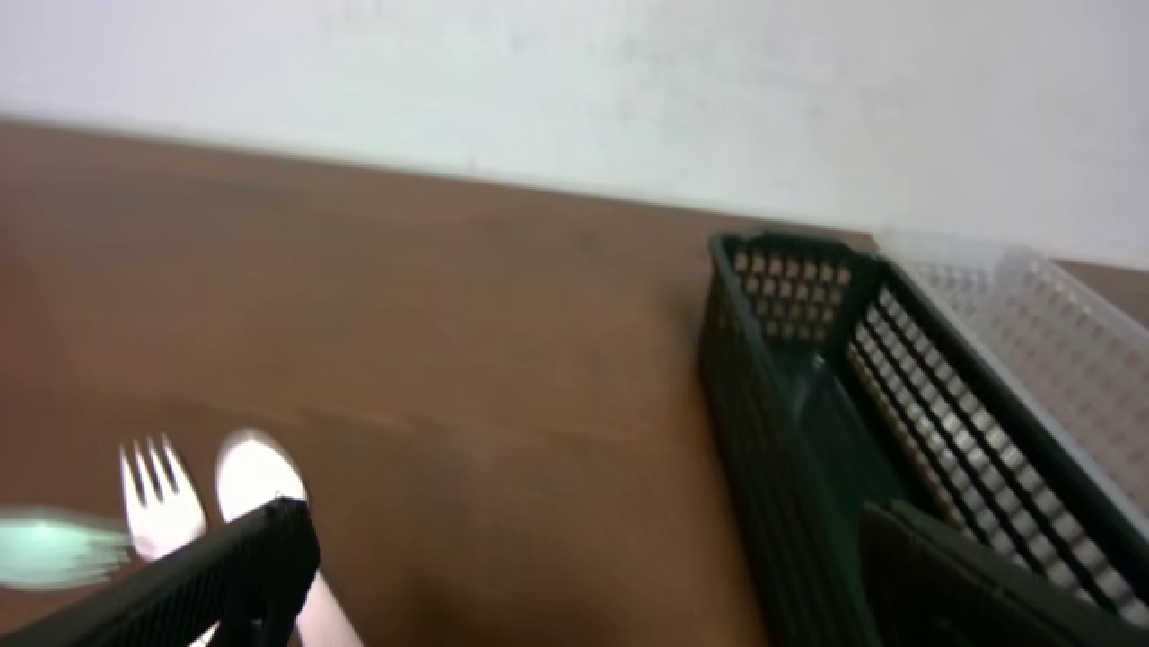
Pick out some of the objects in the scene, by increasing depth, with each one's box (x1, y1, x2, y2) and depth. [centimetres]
pale green plastic object: [0, 509, 129, 591]; 23.0 cm
white plastic fork: [120, 437, 206, 561]; 25.3 cm
white plastic spoon: [217, 430, 363, 647]; 27.3 cm
clear plastic basket: [878, 232, 1149, 537]; 36.3 cm
dark green plastic basket: [700, 232, 1149, 645]; 39.5 cm

